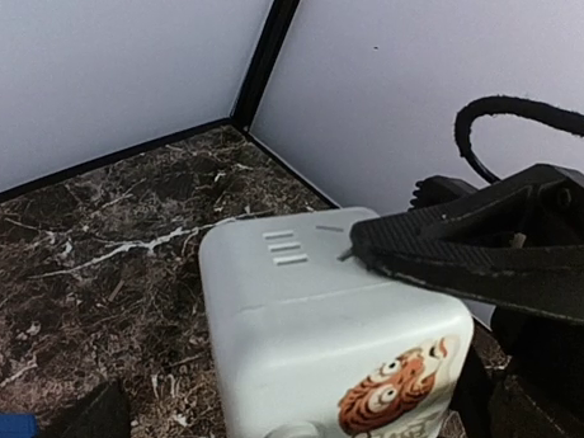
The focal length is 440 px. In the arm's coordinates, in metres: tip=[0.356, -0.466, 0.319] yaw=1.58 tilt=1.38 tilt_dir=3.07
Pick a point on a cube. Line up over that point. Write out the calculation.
Cube: at (323, 352)
Where the gripper would land: (316, 411)
Error right in the image ≈ -0.008 m
Error up in the image ≈ 0.002 m
Image right, in the arm's axes = (cos(yaw), sin(yaw)) = (cos(1.58), sin(1.58)) = (-0.009, 1.000)
Image up, in the arm's axes = (-sin(yaw), cos(yaw)) = (-1.000, -0.009)
Move = error right * image right + error up * image up = -0.008 * (-0.009, 1.000) + 0.002 * (-1.000, -0.009) = (-0.002, -0.008) m
New position = tip + move = (0.356, -0.466) + (-0.002, -0.008) = (0.354, -0.474) m
Length of the move = sqrt((-0.002)^2 + (-0.008)^2) = 0.008 m
Lined up already (within 0.02 m)? 0.008 < 0.02, so yes
